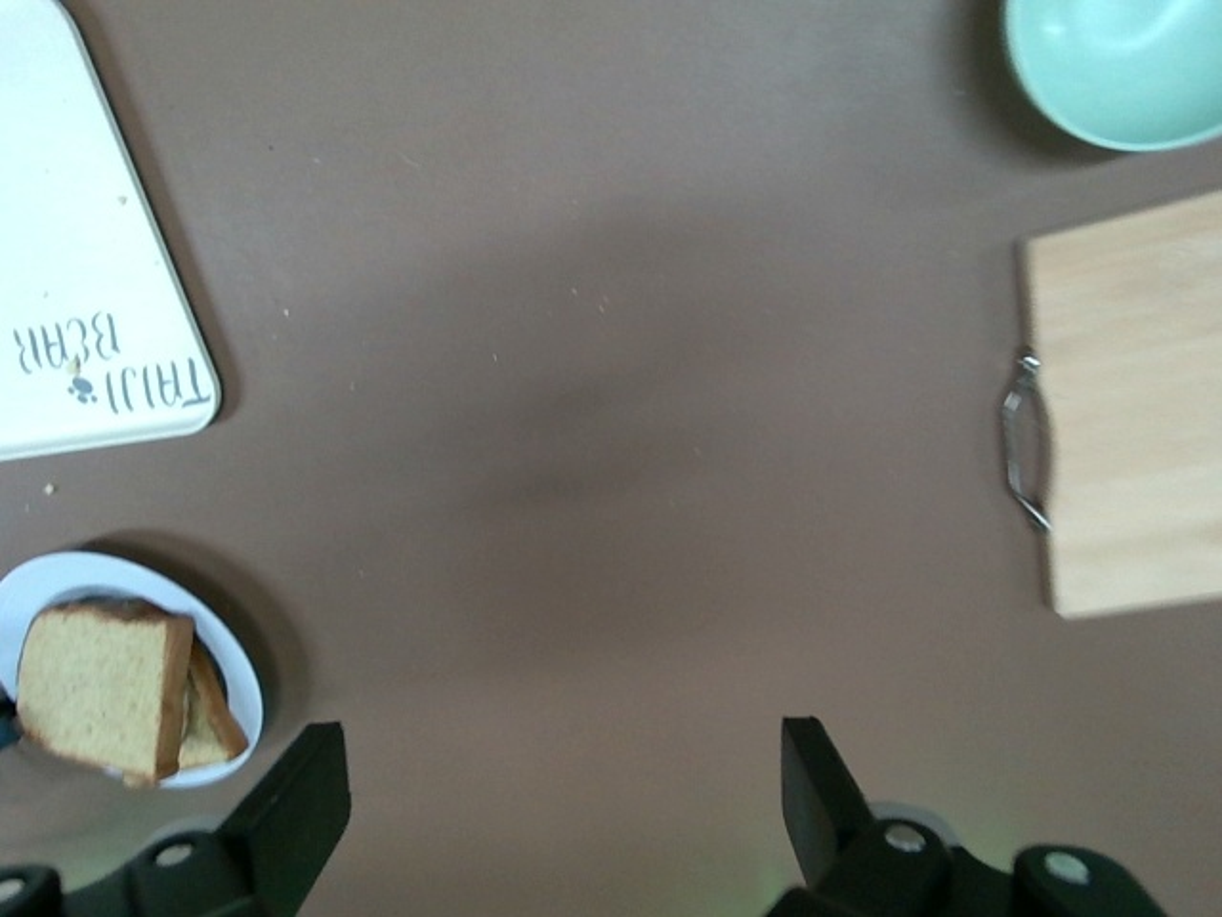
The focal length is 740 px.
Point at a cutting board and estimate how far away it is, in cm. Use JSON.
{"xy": [1127, 287], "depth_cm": 37.6}
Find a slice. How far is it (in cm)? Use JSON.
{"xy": [104, 663], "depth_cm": 52.9}
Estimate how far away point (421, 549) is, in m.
0.51
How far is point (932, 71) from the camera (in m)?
0.36
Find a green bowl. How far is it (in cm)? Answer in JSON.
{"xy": [1121, 71], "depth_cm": 34.1}
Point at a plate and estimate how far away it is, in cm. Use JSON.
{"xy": [44, 581], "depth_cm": 53.3}
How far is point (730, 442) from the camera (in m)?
0.45
